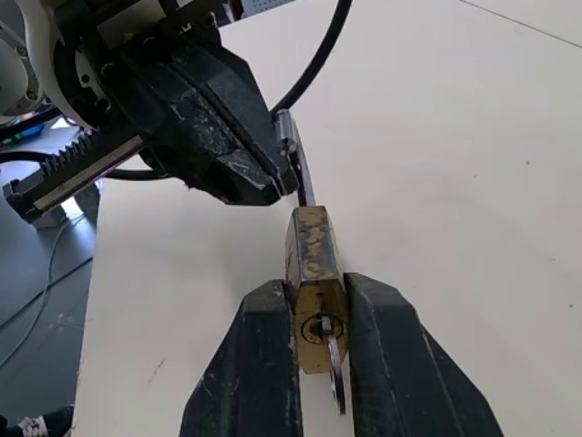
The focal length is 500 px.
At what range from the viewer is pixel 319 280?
0.092 m

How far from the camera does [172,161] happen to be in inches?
5.50

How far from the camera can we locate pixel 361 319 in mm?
85

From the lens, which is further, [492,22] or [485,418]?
[492,22]

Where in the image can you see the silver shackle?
(305, 177)

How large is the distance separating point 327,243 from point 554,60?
351 mm

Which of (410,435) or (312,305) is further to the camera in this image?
(312,305)

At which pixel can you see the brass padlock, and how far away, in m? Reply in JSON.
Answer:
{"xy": [316, 275], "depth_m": 0.093}

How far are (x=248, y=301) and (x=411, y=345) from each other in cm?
2.7

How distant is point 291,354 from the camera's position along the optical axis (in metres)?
0.070

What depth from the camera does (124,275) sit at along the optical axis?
0.955 ft

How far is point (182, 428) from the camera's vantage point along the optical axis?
63 mm

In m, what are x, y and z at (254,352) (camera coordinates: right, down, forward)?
(-0.005, 0.019, 0.070)

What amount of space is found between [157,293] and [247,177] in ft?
0.590

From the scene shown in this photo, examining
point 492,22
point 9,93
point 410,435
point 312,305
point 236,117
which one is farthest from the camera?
point 492,22

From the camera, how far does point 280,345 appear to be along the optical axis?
0.233 feet

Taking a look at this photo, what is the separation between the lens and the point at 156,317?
262mm

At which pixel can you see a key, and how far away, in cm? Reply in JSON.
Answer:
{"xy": [335, 371], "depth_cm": 9.5}

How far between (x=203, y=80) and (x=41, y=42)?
4.9cm

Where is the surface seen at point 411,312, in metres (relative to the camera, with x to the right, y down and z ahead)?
(0.019, 0.015, 0.078)
